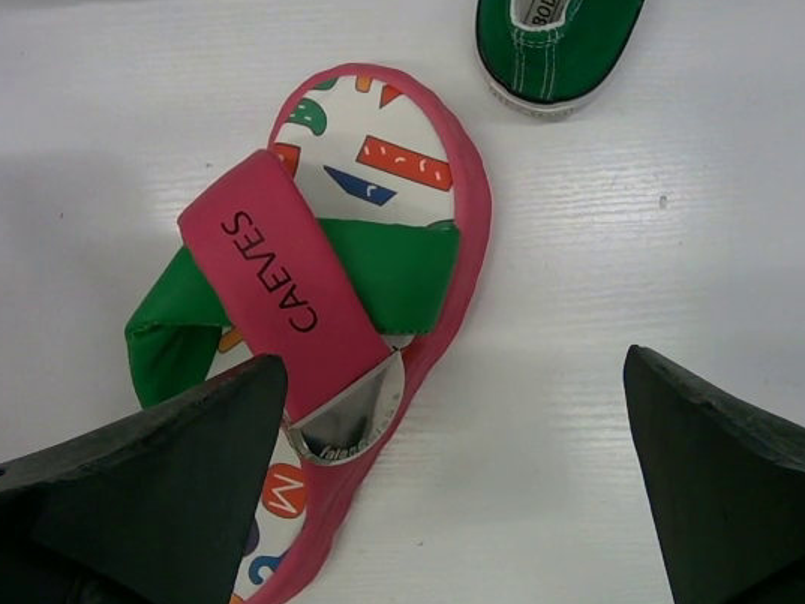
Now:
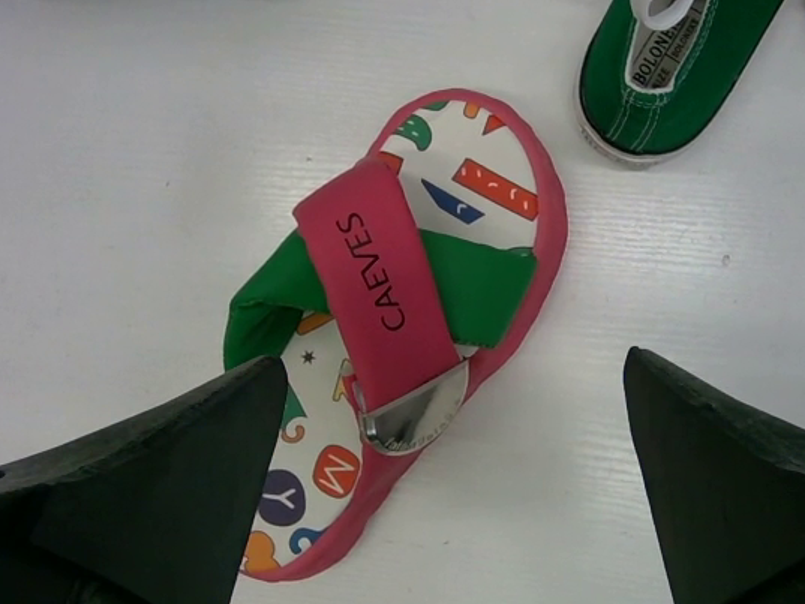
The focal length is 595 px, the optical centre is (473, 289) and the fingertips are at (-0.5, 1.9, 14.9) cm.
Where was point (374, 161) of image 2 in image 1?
[259, 152]
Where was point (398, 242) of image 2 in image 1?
[295, 235]
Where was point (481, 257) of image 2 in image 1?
[397, 238]
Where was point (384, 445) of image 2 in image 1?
[320, 456]
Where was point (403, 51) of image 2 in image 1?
[288, 34]
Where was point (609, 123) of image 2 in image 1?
[510, 73]
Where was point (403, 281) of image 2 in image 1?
[308, 276]
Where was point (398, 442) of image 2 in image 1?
[335, 451]
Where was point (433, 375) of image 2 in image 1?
[362, 373]
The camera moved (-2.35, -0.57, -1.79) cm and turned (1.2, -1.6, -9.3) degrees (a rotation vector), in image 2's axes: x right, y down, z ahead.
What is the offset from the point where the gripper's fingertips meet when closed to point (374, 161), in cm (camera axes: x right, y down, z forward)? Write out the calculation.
In image 1: (259, 152)
Lens distortion: small
Corrected for the turn = (259, 152) rotated by (-1.2, 1.6, 9.3) degrees = (302, 135)
Parallax in x = 302 - 374 = -72 px
Pixels from centre = 302 - 473 = -171 px
Depth = (focal length · move right - pixels from centre · move ahead) / parallax = (595 · (-2.35) - (-171) · (-1.79)) / (-72) = (-1398.25 - 306.09) / (-72) = -1704.34 / (-72) = 23.7 cm
Right of the camera = (x - centre x) · depth / focal length = (374 - 473) · 23.7 / 595 = -3.9 cm
Down from the camera = (y - centre y) · depth / focal length = (161 - 289) · 23.7 / 595 = -5.1 cm
Offset = (right, down, depth) - fingertips = (-3.9, -5.1, 23.7) - (-0.5, 1.9, 14.9) = (-3.4, -7.0, 8.8) cm
Between the fingers? no
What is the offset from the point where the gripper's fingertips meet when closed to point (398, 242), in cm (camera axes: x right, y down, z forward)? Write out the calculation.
In image 1: (295, 235)
Lens distortion: small
Corrected for the turn = (295, 235) rotated by (-1.2, 1.6, 9.3) degrees = (323, 221)
Parallax in x = 323 - 398 = -75 px
Pixels from centre = 323 - 473 = -150 px
Depth = (focal length · move right - pixels from centre · move ahead) / parallax = (595 · (-2.35) - (-150) · (-1.79)) / (-75) = (-1398.25 - 268.5) / (-75) = -1666.75 / (-75) = 22.2 cm
Right of the camera = (x - centre x) · depth / focal length = (398 - 473) · 22.2 / 595 = -2.8 cm
Down from the camera = (y - centre y) · depth / focal length = (242 - 289) · 22.2 / 595 = -1.8 cm
Offset = (right, down, depth) - fingertips = (-2.8, -1.8, 22.2) - (-0.5, 1.9, 14.9) = (-2.3, -3.7, 7.3) cm
Between the fingers? no
